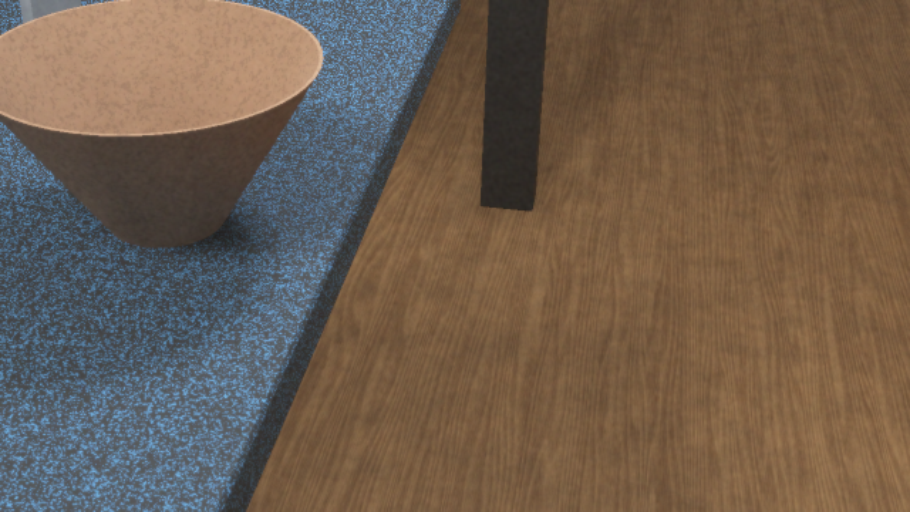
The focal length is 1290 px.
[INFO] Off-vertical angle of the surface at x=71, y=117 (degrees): 31
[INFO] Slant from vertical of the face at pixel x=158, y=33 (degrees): 31
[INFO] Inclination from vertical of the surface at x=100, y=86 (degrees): 31
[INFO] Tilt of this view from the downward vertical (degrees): 58
